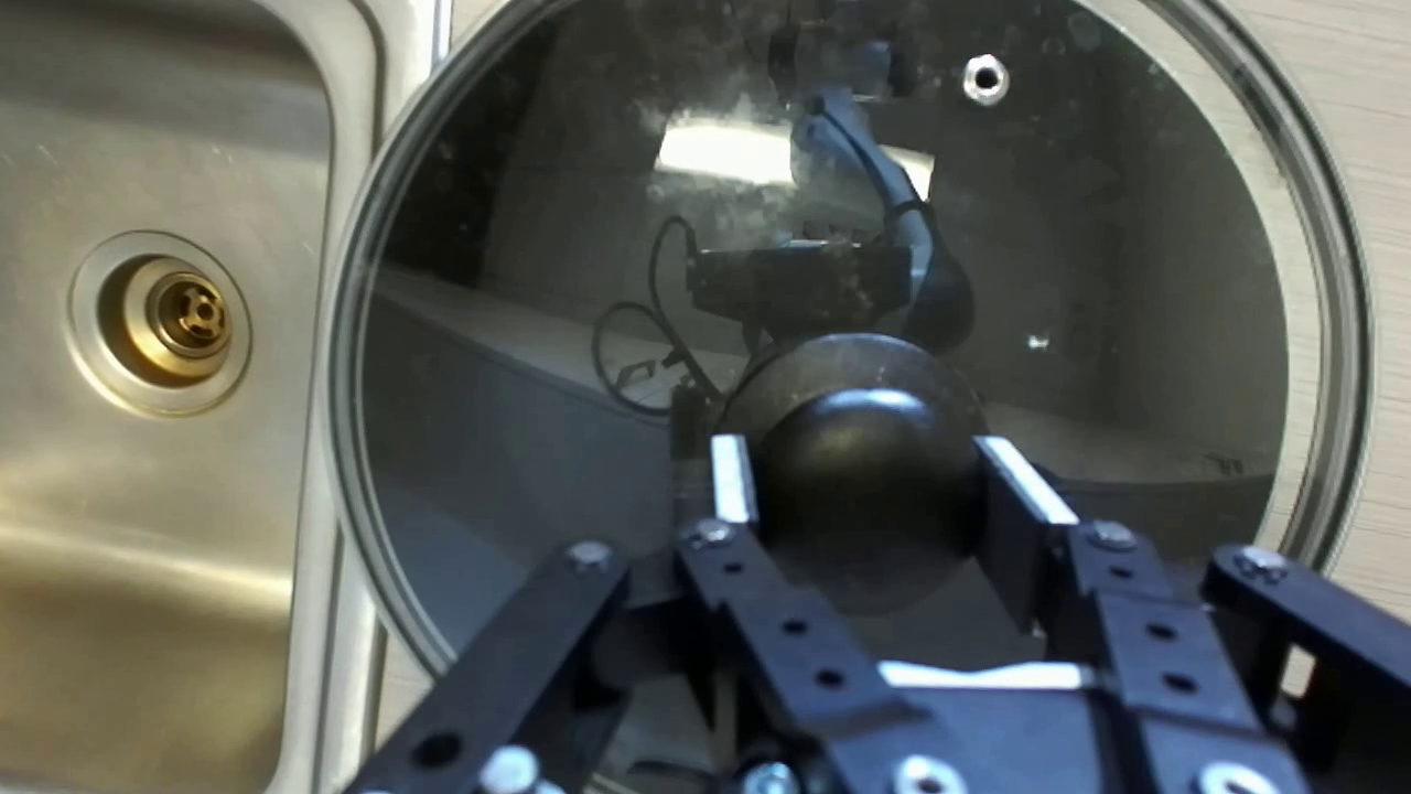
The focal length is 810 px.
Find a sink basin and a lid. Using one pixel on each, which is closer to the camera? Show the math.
Sink basin: at (183, 106), depth ≈ 46.3 cm
Lid: at (1011, 183), depth ≈ 19.4 cm
Compare the depths: 19.4 < 46.3
Answer: lid
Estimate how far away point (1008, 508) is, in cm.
14.8
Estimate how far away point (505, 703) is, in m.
0.089
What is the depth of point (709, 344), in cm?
20.1
